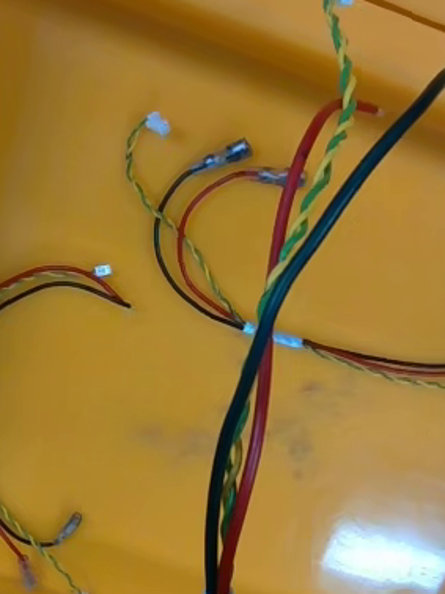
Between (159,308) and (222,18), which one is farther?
(159,308)

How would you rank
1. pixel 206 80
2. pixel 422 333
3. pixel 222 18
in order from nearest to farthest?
pixel 222 18 → pixel 206 80 → pixel 422 333

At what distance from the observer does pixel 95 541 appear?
288 millimetres

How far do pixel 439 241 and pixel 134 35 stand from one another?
0.13 metres

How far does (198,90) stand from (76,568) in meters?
0.23

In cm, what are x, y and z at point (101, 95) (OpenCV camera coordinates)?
(-4.3, -7.1, 22.4)

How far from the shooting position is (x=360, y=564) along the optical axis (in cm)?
28.5

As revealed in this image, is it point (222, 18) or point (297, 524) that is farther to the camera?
point (297, 524)

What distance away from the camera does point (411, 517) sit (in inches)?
10.81

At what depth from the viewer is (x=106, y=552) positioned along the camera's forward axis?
290mm

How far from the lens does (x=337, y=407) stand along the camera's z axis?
258 mm

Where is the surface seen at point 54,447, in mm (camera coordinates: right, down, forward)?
(-75, 67, 272)

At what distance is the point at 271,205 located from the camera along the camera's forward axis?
0.23 m

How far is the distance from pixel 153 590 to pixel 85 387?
11.4cm

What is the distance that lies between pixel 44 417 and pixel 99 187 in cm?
10.4

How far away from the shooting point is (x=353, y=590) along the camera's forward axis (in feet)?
0.95

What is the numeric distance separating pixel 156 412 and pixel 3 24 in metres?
0.16

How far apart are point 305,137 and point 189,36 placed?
52 mm

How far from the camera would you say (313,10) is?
153 mm

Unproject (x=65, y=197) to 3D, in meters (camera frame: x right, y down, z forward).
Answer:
(-0.059, -0.037, 0.236)

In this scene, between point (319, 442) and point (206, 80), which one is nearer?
point (206, 80)

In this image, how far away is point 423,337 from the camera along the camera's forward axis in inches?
9.67

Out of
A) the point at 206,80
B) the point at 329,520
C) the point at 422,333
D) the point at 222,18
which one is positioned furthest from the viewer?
the point at 329,520
